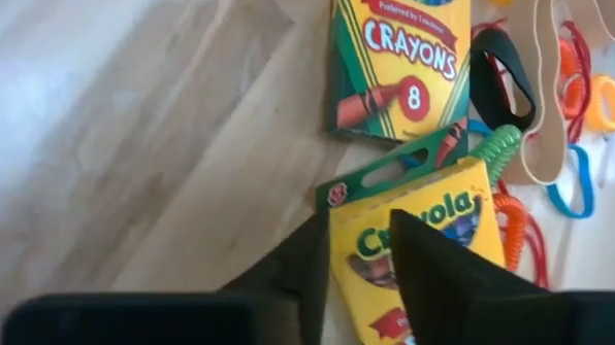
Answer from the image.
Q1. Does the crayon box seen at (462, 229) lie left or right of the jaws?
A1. right

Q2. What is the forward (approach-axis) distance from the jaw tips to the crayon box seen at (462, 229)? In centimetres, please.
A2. 1.8 cm

